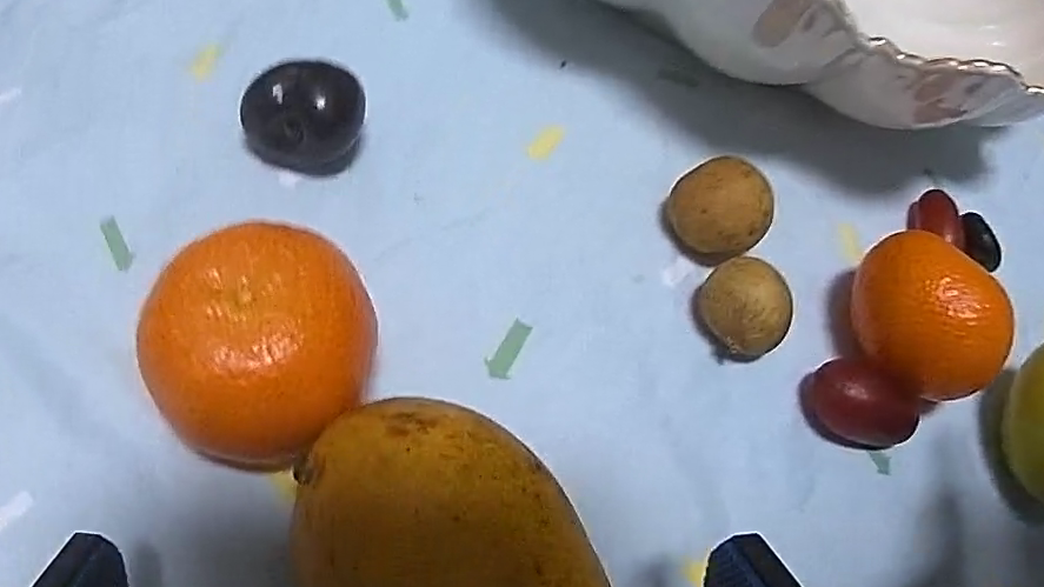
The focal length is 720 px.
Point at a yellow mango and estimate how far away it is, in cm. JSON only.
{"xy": [446, 568], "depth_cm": 10.3}
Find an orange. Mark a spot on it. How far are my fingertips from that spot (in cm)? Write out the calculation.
Where the fingertips would meet: pixel (414, 523), depth ≈ 13.1 cm
Orange: pixel (257, 329), depth ≈ 11.8 cm
Forward = object depth - fingertip depth = 11.8 - 13.1 = -1.3 cm
Right of the fingertips ≈ -2.6 cm
Down from the fingertips ≈ -3.6 cm
Distance = sqrt(forward^2 + right^2 + down^2) = sqrt((-1.3)^2 + (-2.6)^2 + (-3.6)^2) = 4.6 cm
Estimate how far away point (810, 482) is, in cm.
14.9
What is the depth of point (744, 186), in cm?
15.9
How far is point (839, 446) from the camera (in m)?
0.154
